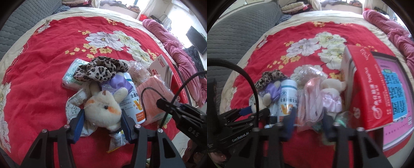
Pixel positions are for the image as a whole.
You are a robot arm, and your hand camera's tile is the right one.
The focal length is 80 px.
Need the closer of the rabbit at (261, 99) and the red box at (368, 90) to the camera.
The red box is closest.
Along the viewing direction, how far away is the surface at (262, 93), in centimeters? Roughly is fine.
That's 17 cm.
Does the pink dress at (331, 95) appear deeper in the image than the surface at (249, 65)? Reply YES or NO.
NO.
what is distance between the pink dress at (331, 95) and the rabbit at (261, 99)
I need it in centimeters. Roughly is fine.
approx 15 cm
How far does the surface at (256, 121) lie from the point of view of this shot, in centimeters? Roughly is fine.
Maybe 11 cm.
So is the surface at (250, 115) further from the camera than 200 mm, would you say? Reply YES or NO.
NO.
